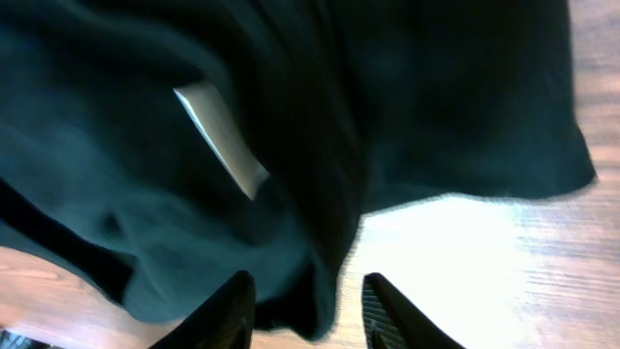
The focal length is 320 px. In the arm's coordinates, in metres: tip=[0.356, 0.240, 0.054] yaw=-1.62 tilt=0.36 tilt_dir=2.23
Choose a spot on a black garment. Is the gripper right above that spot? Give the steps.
Black garment: at (399, 97)
Where the gripper would land: (345, 170)
Gap right in the image ~ 0.017 m
Gap up in the image ~ 0.044 m
Image right, in the arm's axes = (cos(yaw), sin(yaw)) = (cos(-1.62), sin(-1.62)) = (-0.049, -0.999)
Image up, in the arm's axes = (-sin(yaw), cos(yaw)) = (0.999, -0.049)
Move = gap right * image right + gap up * image up = 0.017 * (-0.049, -0.999) + 0.044 * (0.999, -0.049) = (0.043, -0.019) m
Target = tip + move = (0.356, 0.240) + (0.043, -0.019) = (0.399, 0.221) m
Distance to move = sqrt(0.043**2 + (-0.019)**2) = 0.047 m
Lined up (within 0.02 m)? 0.047 >= 0.02, so no
